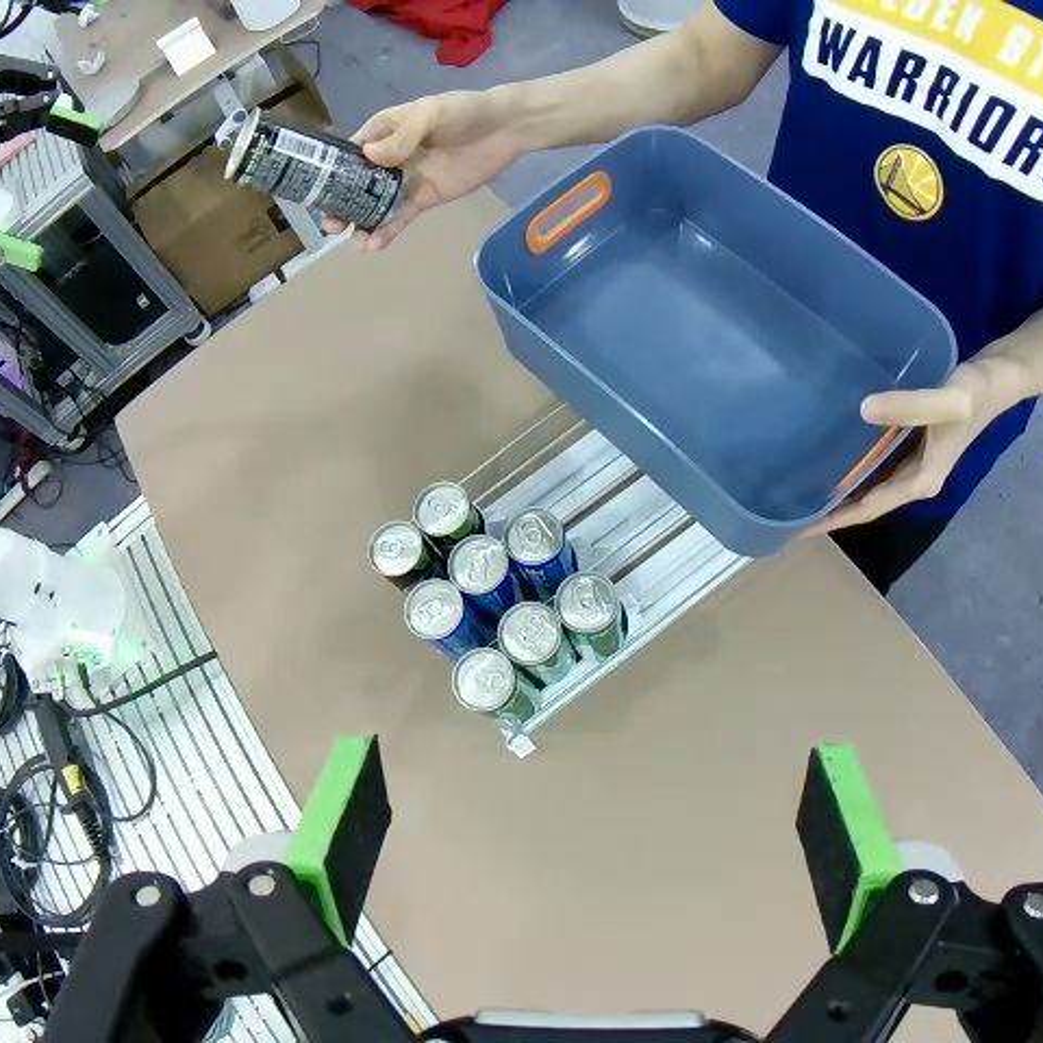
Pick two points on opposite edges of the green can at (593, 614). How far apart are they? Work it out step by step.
True span ≈ 4.7 cm
Opposite edges: (566, 629), (618, 602)
Apparent span = √((618 − 566)² + (629 − 602)²) = 59 px
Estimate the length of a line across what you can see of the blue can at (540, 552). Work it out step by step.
True span ≈ 4.7 cm
Opposite edges: (518, 566), (567, 537)
Apparent span = √((567 − 518)² + (566 − 537)²) = 57 px
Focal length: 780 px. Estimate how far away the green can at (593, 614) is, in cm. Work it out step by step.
Distance = focal length × true span ÷ apparent span = 780 × 4.7 ÷ 59 = 62.1 cm
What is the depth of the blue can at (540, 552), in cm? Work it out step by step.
Distance = focal length × true span ÷ apparent span = 780 × 4.7 ÷ 57 = 64.3 cm
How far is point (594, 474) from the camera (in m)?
0.814
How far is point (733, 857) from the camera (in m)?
0.679
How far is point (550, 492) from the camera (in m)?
0.813
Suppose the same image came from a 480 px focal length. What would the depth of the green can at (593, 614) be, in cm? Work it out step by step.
Distance = focal length × true span ÷ apparent span = 480 × 4.7 ÷ 59 = 38.2 cm
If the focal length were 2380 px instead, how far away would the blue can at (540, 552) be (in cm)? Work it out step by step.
Distance = focal length × true span ÷ apparent span = 2380 × 4.7 ÷ 57 = 196.2 cm
